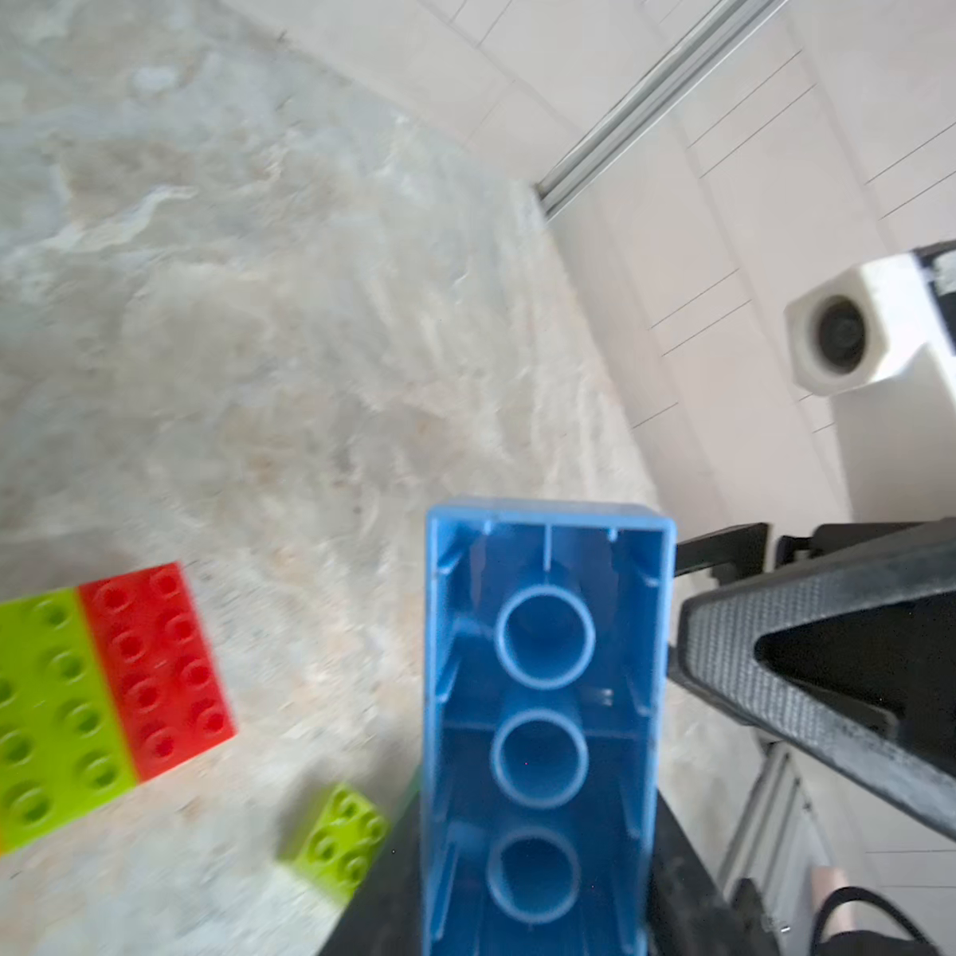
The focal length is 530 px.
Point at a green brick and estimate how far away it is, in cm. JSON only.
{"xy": [17, 652], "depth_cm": 15.6}
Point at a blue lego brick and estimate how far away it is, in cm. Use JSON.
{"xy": [506, 705], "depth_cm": 8.5}
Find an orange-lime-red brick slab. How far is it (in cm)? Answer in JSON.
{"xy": [155, 659], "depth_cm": 18.4}
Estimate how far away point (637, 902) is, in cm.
7.7
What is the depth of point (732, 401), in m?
0.648
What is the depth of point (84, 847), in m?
0.180
